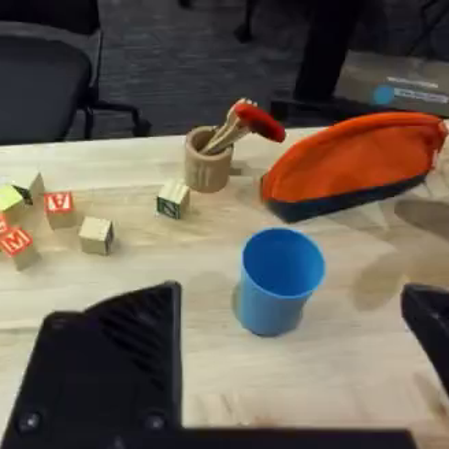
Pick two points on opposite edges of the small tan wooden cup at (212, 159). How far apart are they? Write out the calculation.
Actual size ≈ 5.6 cm
Opposite edges: (184, 158), (231, 160)
Apparent size = √((231 - 184)² + (160 - 158)²) = 47 px
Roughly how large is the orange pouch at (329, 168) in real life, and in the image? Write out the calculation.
Actual size ≈ 23.2 cm
Opposite edges: (260, 186), (444, 139)
Apparent size = √((444 - 260)² + (186 - 139)²) = 190 px
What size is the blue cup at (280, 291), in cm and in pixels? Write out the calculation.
Actual size ≈ 10.8 cm
Opposite edges: (276, 334), (286, 229)
Apparent size = √((286 - 276)² + (334 - 229)²) = 105 px
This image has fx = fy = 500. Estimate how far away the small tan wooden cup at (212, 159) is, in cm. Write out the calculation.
Distance = focal length · actual size / apparent size = 500 · 5.6 / 47 = 59.6 cm
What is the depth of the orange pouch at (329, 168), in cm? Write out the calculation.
Distance = focal length · actual size / apparent size = 500 · 23.2 / 190 = 61.1 cm
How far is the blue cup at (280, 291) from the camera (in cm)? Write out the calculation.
Distance = focal length · actual size / apparent size = 500 · 10.8 / 105 = 51.4 cm
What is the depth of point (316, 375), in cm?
49.8
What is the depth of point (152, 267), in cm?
56.4
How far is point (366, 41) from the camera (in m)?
2.30
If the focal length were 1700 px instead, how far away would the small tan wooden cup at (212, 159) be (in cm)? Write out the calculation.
Distance = focal length · actual size / apparent size = 1700 · 5.6 / 47 = 202.6 cm
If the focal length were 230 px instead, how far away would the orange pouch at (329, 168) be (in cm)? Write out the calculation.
Distance = focal length · actual size / apparent size = 230 · 23.2 / 190 = 28.1 cm
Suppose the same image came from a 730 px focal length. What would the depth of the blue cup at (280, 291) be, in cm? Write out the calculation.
Distance = focal length · actual size / apparent size = 730 · 10.8 / 105 = 75.1 cm
